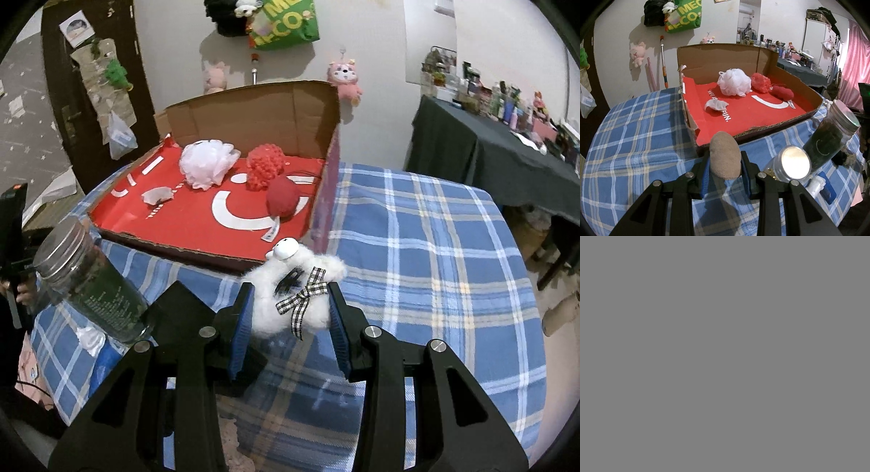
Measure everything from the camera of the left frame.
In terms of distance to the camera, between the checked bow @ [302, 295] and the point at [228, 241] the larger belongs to the point at [228, 241].
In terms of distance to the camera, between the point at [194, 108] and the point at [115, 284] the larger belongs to the point at [194, 108].
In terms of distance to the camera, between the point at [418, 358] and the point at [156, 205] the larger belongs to the point at [156, 205].
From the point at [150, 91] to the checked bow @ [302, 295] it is 1.929 meters.
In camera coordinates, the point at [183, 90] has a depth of 1.213 meters.
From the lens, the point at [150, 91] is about 1.245 meters away.
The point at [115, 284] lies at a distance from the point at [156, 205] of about 0.228 meters.
